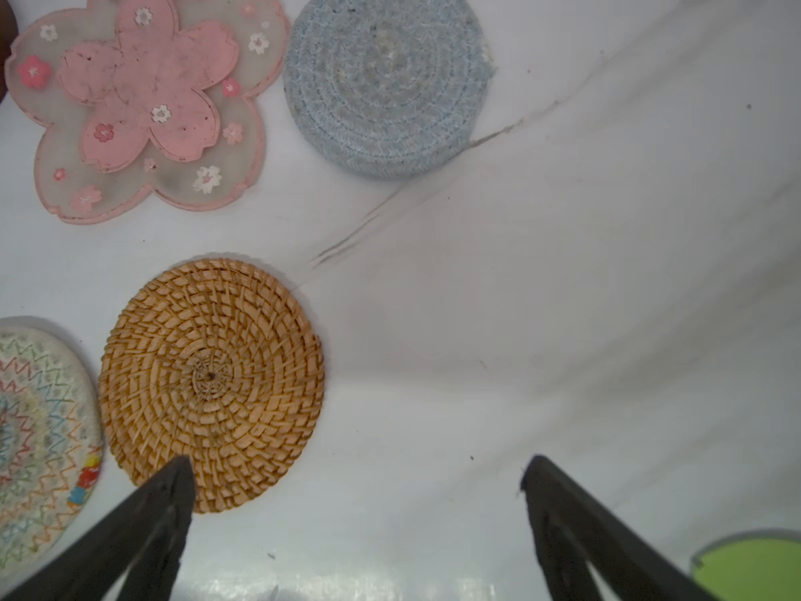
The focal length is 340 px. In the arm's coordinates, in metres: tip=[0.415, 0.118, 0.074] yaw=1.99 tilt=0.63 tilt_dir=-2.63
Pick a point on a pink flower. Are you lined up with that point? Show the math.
Pink flower: pixel (32, 69)
Where the gripper would land if lowered straight down: (360, 423)
Error right in the picture ~ -0.178 m
Error up in the picture ~ 0.173 m
Picture right, in the arm's axes = (cos(yaw), sin(yaw)) = (cos(1.99), sin(1.99)) = (-0.407, 0.913)
Picture up, in the arm's axes = (-sin(yaw), cos(yaw)) = (-0.913, -0.407)
Move = error right * picture right + error up * picture up = -0.178 * (-0.407, 0.913) + 0.173 * (-0.913, -0.407) = (-0.086, -0.233) m
Goal = tip + move = (0.415, 0.118) + (-0.086, -0.233) = (0.329, -0.115) m
Length of the move = sqrt((-0.086)**2 + (-0.233)**2) = 0.248 m
Lined up (within 0.02 m)? 0.248 >= 0.02, so no
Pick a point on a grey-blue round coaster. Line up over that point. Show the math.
Grey-blue round coaster: pixel (386, 63)
Where the gripper would land if lowered straight down: (360, 423)
Error right in the picture ~ 0.015 m
Error up in the picture ~ 0.164 m
Picture right, in the arm's axes = (cos(yaw), sin(yaw)) = (cos(1.99), sin(1.99)) = (-0.407, 0.913)
Picture up, in the arm's axes = (-sin(yaw), cos(yaw)) = (-0.913, -0.407)
Move = error right * picture right + error up * picture up = 0.015 * (-0.407, 0.913) + 0.164 * (-0.913, -0.407) = (-0.156, -0.053) m
Goal = tip + move = (0.415, 0.118) + (-0.156, -0.053) = (0.259, 0.065) m
Length of the move = sqrt((-0.156)**2 + (-0.053)**2) = 0.165 m
Lined up to begin with (within 0.02 m)? 0.165 >= 0.02, so no
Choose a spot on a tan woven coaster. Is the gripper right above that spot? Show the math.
Tan woven coaster: pixel (213, 364)
Where the gripper would land if lowered straight down: (360, 423)
Error right in the picture ~ -0.069 m
Error up in the picture ~ 0.025 m
Picture right, in the arm's axes = (cos(yaw), sin(yaw)) = (cos(1.99), sin(1.99)) = (-0.407, 0.913)
Picture up, in the arm's axes = (-sin(yaw), cos(yaw)) = (-0.913, -0.407)
Move = error right * picture right + error up * picture up = -0.069 * (-0.407, 0.913) + 0.025 * (-0.913, -0.407) = (0.005, -0.073) m
Goal = tip + move = (0.415, 0.118) + (0.005, -0.073) = (0.420, 0.045) m
Length of the move = sqrt(0.005**2 + (-0.073)**2) = 0.073 m
Lined up (within 0.02 m)? 0.073 >= 0.02, so no
